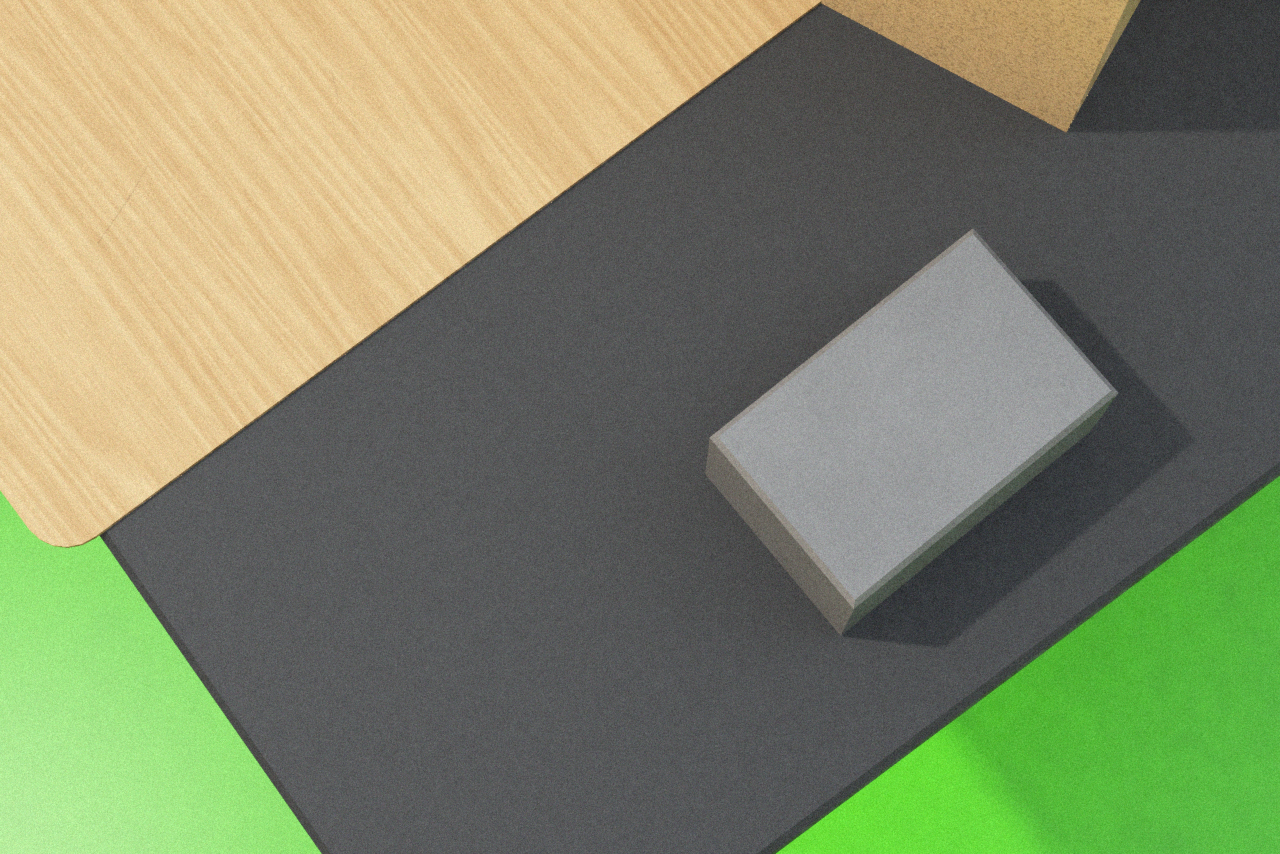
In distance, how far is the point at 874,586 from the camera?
57.0cm

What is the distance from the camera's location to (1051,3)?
1.896 feet

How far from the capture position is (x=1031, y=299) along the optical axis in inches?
23.04

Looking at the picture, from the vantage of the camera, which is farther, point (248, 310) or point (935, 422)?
point (248, 310)

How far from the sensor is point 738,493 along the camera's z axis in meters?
0.595

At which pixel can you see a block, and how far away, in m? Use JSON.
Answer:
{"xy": [907, 430], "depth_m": 0.578}

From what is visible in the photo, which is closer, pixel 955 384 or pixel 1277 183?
pixel 955 384

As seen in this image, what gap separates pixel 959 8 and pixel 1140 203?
7.1cm

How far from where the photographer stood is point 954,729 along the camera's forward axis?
53.80 inches

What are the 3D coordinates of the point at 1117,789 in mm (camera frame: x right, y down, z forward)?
(253, 192, 1359)

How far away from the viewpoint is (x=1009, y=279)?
586mm

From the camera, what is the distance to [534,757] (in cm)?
60.2

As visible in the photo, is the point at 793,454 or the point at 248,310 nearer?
the point at 793,454

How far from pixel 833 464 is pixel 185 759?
2.799 ft

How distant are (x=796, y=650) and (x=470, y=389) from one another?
101mm

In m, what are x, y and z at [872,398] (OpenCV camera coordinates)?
(0.052, -0.006, 0.580)

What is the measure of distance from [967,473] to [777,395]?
0.046m

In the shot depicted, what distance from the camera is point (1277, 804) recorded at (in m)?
1.357
